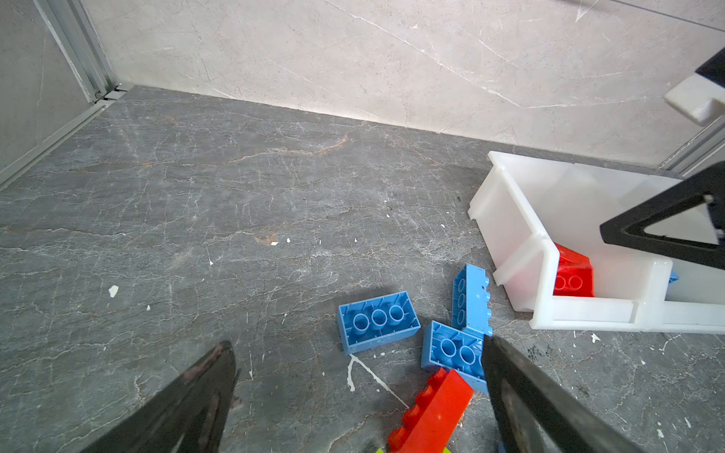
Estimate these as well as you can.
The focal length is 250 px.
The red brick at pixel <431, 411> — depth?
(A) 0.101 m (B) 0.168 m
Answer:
B
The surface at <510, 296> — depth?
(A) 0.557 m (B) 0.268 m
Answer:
B
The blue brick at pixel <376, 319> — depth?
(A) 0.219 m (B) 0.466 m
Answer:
A
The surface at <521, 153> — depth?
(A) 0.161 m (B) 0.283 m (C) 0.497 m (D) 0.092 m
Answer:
C
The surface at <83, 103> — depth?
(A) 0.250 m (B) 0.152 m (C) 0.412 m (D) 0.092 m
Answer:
C
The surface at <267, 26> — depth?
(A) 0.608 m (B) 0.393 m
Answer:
B
